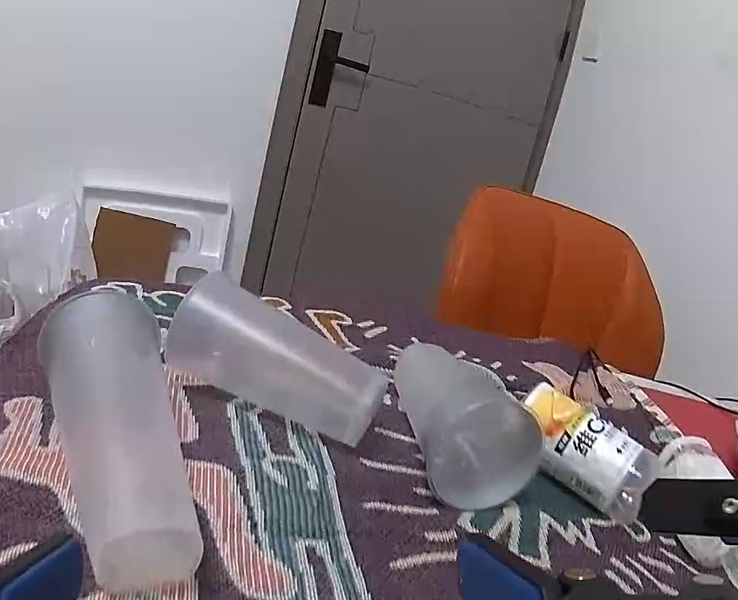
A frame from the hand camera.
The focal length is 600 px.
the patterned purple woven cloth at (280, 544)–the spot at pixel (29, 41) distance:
168.1 centimeters
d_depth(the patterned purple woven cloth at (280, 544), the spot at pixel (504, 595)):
19.4 centimeters
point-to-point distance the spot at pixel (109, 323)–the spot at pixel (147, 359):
3.3 centimeters
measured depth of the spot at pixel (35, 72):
144.0 centimeters
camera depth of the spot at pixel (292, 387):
40.3 centimeters
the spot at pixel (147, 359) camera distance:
33.2 centimeters
